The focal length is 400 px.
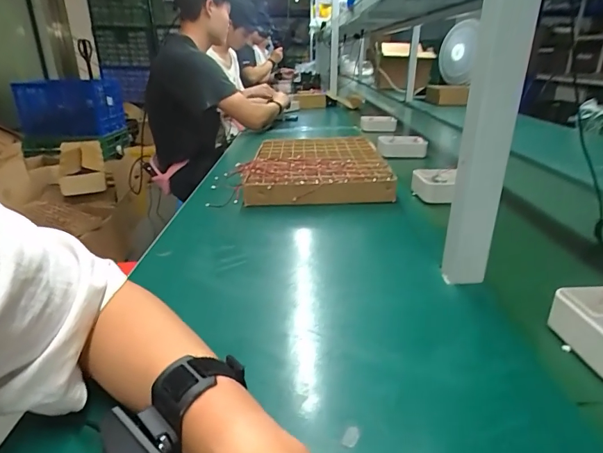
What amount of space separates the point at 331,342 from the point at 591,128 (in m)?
1.597

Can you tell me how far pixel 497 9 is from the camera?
0.384 meters

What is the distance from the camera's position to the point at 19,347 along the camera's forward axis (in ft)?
0.859

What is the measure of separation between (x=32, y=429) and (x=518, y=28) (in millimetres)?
531

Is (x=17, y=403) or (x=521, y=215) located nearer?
(x=17, y=403)

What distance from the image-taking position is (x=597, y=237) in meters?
0.616

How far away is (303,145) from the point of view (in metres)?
1.045

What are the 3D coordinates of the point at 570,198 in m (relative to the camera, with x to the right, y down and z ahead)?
(0.689, -0.072, 1.023)

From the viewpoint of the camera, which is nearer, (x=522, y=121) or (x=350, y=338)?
(x=350, y=338)

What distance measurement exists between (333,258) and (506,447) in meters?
0.309

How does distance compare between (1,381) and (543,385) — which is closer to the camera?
(1,381)

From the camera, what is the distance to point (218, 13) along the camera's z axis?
5.047ft

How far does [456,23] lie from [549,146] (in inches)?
50.75

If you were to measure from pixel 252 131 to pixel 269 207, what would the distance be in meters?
0.840

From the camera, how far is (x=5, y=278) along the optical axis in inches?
9.59

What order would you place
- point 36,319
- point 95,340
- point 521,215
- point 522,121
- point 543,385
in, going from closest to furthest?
point 36,319 < point 95,340 < point 543,385 < point 521,215 < point 522,121

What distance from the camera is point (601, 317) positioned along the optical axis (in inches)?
14.93

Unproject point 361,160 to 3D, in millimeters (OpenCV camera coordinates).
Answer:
(131, -144, 874)

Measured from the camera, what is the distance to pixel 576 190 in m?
1.023

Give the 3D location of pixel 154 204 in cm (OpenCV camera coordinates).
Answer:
(-67.4, -10.0, 183.4)

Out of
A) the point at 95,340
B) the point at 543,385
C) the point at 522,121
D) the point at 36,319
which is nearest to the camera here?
the point at 36,319

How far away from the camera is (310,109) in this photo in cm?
212.0

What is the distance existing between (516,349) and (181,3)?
1.685m
